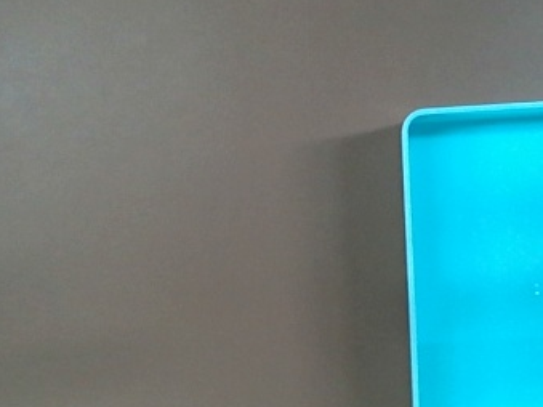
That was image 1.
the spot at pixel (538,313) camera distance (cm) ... 52
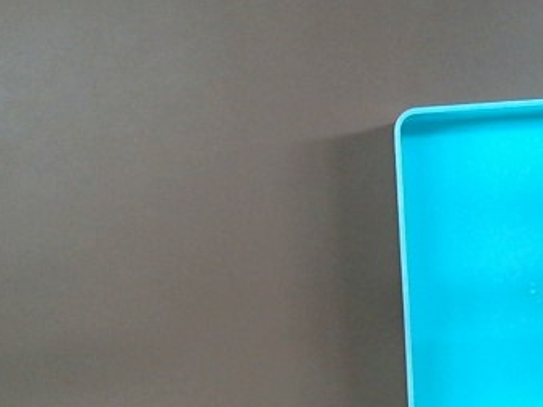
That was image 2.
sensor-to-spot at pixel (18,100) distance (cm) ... 54
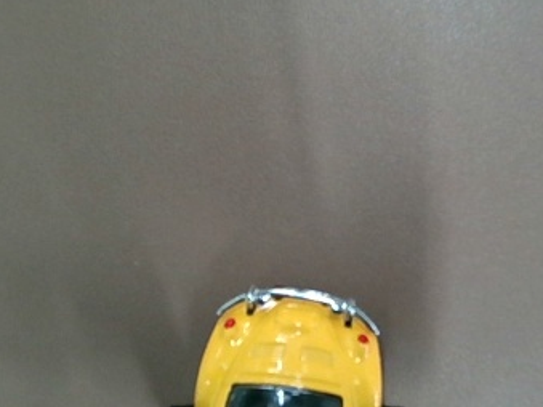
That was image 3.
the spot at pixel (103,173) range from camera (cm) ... 17
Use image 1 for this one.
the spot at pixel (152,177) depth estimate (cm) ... 54
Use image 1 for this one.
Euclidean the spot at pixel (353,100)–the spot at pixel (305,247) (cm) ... 13
